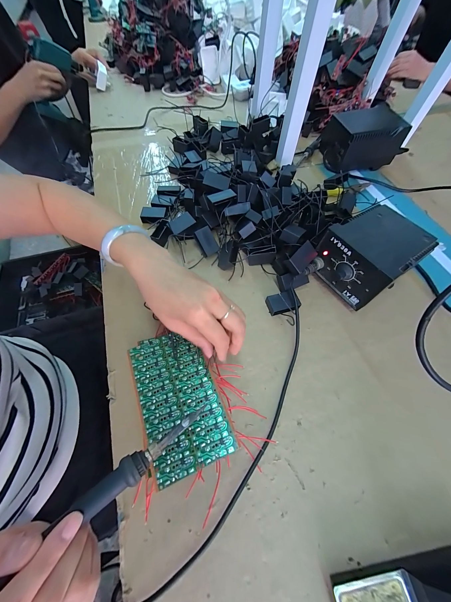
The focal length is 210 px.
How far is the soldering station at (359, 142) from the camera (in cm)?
52.5
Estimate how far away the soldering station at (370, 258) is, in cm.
34.7
